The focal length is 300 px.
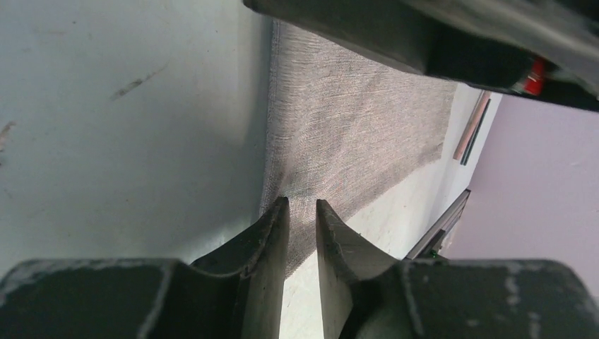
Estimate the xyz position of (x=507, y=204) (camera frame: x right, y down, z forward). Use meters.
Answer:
(0.486, 0.079, 0.709)

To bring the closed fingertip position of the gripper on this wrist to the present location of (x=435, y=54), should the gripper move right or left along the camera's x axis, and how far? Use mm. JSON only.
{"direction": "right", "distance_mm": 56}

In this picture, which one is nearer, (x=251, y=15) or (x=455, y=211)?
(x=251, y=15)

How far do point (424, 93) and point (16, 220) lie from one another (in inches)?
10.13

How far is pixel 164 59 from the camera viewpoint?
8.6 centimetres

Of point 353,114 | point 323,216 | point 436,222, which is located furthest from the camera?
point 436,222

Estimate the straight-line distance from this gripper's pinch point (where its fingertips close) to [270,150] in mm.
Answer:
33

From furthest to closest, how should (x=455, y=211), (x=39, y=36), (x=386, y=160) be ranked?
1. (x=455, y=211)
2. (x=386, y=160)
3. (x=39, y=36)

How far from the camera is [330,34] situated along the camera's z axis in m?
0.100

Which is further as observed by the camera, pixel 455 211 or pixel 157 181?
pixel 455 211

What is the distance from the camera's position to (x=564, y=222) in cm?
64.5

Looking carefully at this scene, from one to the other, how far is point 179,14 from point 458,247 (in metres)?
0.892

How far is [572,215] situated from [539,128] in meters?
0.197

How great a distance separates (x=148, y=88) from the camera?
0.086 m

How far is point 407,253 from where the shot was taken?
48.3cm

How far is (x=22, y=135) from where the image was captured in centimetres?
6.8

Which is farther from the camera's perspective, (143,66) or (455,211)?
(455,211)

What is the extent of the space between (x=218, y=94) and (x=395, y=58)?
0.221 feet

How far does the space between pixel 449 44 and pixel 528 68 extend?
1.25 inches

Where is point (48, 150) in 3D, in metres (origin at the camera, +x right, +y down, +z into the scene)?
(-0.061, -0.005, 0.073)

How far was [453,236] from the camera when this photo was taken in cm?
80.9

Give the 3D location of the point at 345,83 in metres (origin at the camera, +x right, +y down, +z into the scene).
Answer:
(0.023, -0.045, 0.155)

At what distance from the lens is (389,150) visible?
23.1 centimetres

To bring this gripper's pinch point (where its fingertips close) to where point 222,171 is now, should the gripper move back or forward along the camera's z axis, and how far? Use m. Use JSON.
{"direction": "back", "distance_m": 0.032}

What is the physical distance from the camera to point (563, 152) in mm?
619

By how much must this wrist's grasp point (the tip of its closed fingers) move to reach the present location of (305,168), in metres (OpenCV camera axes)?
(0.004, -0.019, 0.007)

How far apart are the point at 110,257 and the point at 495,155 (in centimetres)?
79.4
